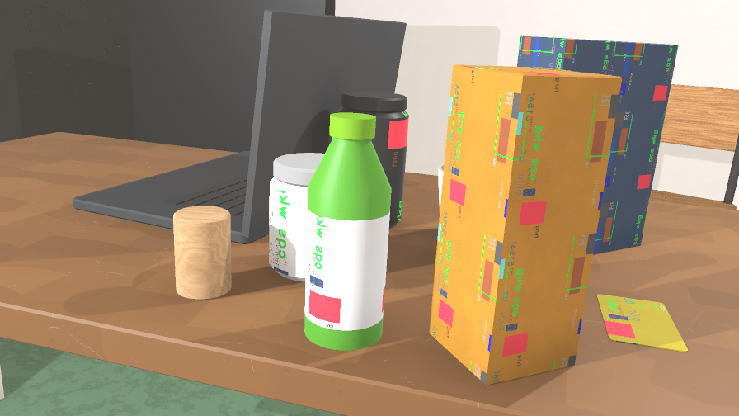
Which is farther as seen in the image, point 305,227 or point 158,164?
point 158,164

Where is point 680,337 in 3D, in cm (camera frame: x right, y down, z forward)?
(23.4, 9.7, 45.7)

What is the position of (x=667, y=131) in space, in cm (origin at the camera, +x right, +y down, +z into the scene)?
(108.3, -27.7, 221.6)

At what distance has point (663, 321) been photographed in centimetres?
48.2

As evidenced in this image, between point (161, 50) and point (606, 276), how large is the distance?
158.5cm

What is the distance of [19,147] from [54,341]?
2.139 feet

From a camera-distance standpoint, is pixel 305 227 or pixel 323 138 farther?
pixel 323 138

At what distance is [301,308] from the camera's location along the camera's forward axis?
47.2 centimetres

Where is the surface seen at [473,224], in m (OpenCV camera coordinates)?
(0.065, 0.010, 0.381)

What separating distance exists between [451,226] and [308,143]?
0.294 meters

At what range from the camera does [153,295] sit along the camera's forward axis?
0.480 meters

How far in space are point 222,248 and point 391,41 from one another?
1.432 ft

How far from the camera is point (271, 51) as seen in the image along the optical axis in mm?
543

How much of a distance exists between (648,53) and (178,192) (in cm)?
53.0

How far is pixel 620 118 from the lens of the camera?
59.0 centimetres

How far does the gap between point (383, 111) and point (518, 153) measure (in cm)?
30.4

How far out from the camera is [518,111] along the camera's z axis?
33.3 centimetres

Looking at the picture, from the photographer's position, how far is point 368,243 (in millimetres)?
396

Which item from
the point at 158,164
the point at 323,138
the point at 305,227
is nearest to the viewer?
the point at 305,227

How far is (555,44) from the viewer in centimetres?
53.9

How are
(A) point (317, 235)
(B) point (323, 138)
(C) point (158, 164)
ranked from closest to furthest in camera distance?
(A) point (317, 235)
(B) point (323, 138)
(C) point (158, 164)

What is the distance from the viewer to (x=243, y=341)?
16.48 inches
